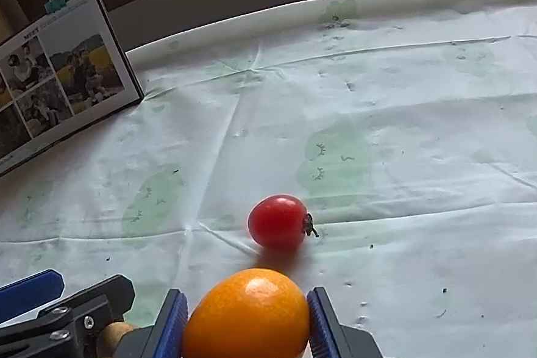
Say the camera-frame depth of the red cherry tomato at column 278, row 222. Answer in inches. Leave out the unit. 6.9
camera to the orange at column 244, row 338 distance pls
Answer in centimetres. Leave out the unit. 9.9
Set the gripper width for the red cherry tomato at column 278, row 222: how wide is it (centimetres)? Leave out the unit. 2.9
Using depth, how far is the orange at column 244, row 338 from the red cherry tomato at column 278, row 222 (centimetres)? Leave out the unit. 8.3
